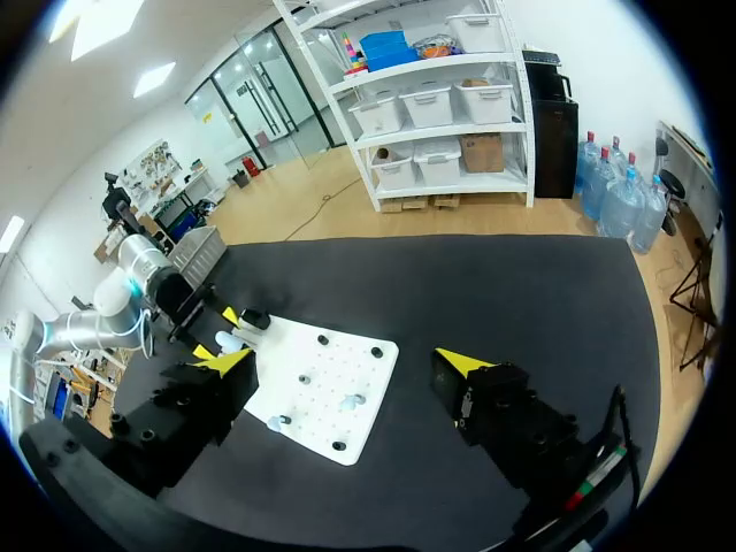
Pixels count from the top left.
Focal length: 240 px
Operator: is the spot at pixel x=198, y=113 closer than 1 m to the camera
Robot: no
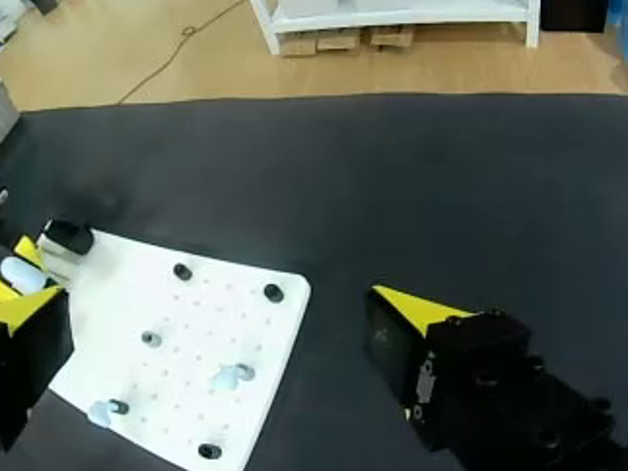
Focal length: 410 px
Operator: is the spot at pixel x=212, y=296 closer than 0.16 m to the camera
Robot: no
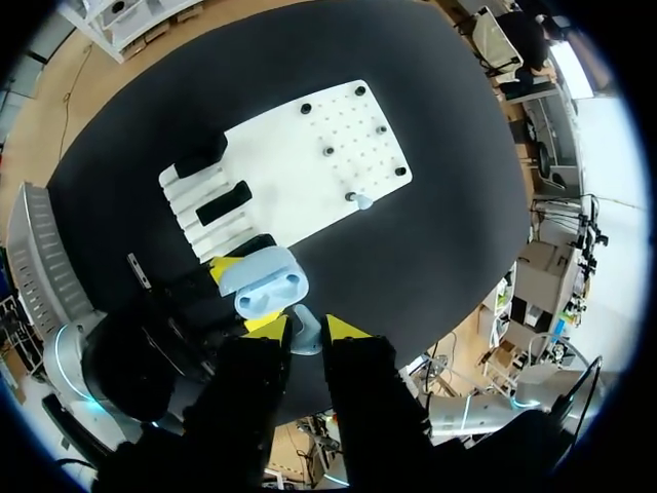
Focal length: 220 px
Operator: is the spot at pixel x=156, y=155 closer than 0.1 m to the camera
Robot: no
